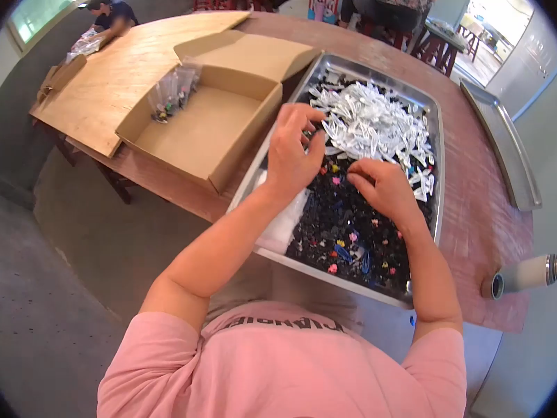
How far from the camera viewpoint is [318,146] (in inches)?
11.16

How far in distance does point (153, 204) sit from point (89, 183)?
2.191ft

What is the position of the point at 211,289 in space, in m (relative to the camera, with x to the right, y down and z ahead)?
(-0.093, 0.112, 0.273)

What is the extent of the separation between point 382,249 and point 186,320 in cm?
34.6

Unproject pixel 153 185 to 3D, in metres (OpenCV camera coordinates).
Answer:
(-0.283, -0.054, 0.427)

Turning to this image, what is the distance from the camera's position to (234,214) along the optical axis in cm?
29.0

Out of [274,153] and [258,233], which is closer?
[274,153]

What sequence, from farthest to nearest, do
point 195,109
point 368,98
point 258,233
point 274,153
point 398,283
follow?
point 195,109, point 368,98, point 398,283, point 258,233, point 274,153

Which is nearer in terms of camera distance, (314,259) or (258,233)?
(258,233)

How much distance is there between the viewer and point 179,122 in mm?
484

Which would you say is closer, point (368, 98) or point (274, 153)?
point (274, 153)

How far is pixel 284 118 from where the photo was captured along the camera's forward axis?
0.266 m

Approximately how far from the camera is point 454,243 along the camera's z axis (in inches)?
14.69

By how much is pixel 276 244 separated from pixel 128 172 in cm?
40.6

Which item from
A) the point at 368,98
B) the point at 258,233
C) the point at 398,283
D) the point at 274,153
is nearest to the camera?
the point at 274,153

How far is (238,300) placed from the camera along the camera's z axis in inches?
19.29

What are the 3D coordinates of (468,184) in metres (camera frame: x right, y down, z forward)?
(0.527, -0.069, 0.416)

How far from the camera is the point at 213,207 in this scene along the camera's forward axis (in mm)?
410

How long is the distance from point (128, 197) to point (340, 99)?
1.133 m

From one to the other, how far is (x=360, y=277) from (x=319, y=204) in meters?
0.156

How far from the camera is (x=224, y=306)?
47.1cm

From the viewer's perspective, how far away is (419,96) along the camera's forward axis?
515 mm

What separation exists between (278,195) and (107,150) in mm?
485
